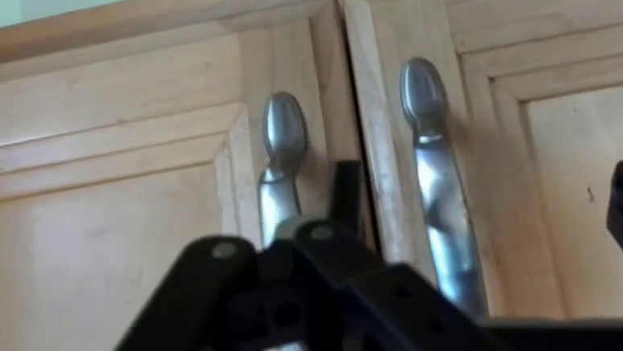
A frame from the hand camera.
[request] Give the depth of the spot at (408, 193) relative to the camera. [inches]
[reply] That's 7.8 inches.
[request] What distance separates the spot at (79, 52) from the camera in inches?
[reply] It's 9.7 inches away.
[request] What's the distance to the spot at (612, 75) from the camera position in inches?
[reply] Roughly 7.7 inches from the viewpoint.
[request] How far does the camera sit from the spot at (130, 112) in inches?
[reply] Close to 9.1 inches.
